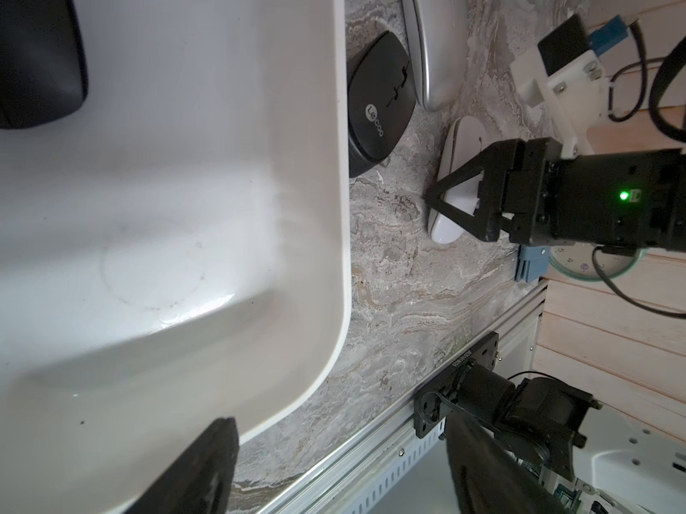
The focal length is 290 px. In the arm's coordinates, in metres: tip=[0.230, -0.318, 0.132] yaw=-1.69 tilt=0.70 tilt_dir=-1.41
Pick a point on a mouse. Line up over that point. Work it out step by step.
Mouse: at (451, 146)
Going straight down, the gripper lands at: (228, 306)
Error right in the picture ~ 0.222 m
Error up in the picture ~ 0.096 m
Picture right, in the arm's axes = (cos(yaw), sin(yaw)) = (cos(-1.69), sin(-1.69)) = (-0.119, -0.993)
Picture up, in the arm's axes = (-sin(yaw), cos(yaw)) = (0.993, -0.119)
Move = error right * picture right + error up * picture up = 0.222 * (-0.119, -0.993) + 0.096 * (0.993, -0.119) = (0.069, -0.232) m
Target = tip + move = (0.230, -0.318) + (0.069, -0.232) = (0.299, -0.550) m
Length of the move = sqrt(0.069**2 + (-0.232)**2) = 0.242 m
Lined up to begin with (within 0.02 m)? 0.242 >= 0.02, so no
